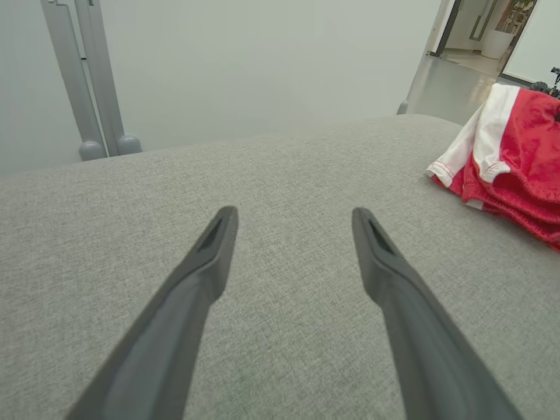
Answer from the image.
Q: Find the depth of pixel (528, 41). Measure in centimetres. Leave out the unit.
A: 268.3
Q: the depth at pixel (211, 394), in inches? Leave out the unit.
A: 5.1
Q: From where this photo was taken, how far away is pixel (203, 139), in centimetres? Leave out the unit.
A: 67.3
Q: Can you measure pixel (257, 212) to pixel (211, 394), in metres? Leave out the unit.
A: 0.131
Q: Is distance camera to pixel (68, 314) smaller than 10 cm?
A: No
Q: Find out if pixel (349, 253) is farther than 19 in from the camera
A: No
